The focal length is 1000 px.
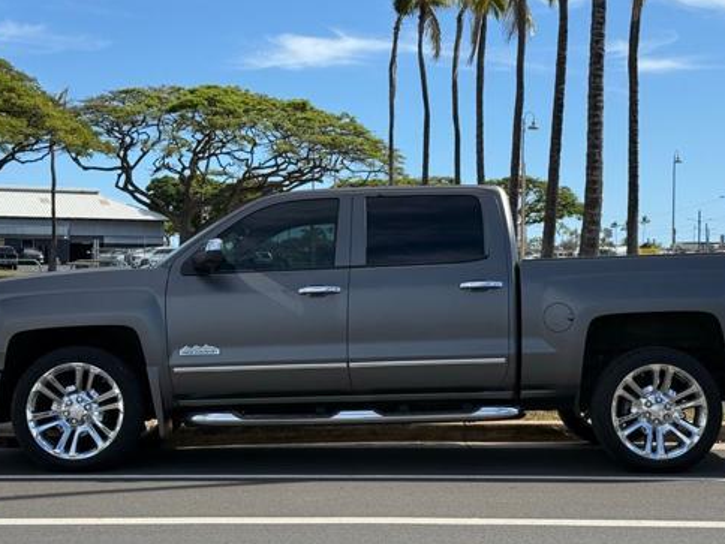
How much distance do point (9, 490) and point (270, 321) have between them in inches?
83.1

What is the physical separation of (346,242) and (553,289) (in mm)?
1532

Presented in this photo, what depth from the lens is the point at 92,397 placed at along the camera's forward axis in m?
7.28

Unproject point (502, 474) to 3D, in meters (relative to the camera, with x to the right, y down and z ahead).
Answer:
(1.04, 1.50, 7.37)

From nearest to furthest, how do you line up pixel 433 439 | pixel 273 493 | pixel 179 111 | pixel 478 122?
1. pixel 273 493
2. pixel 433 439
3. pixel 478 122
4. pixel 179 111

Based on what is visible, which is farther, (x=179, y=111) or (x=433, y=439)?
(x=179, y=111)

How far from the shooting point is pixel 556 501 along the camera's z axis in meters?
6.48

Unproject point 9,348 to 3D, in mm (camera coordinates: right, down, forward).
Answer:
(-2566, 557, 7347)

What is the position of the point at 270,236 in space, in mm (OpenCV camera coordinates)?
(-675, -263, 7363)

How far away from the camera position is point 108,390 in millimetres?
7345

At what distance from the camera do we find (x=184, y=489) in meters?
6.91

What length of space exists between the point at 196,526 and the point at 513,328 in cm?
263

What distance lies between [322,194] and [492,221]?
1274mm

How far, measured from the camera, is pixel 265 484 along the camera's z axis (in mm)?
7038

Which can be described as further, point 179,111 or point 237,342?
point 179,111

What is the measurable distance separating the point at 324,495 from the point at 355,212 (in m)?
2.08

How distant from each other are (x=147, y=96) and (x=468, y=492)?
153 feet

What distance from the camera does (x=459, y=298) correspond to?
7104 mm

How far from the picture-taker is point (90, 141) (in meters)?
33.8

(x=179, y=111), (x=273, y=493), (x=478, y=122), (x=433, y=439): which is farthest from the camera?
(x=179, y=111)

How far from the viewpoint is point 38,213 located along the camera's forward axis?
78411mm

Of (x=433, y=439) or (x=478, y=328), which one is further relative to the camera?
(x=433, y=439)

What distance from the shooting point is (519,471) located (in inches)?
295
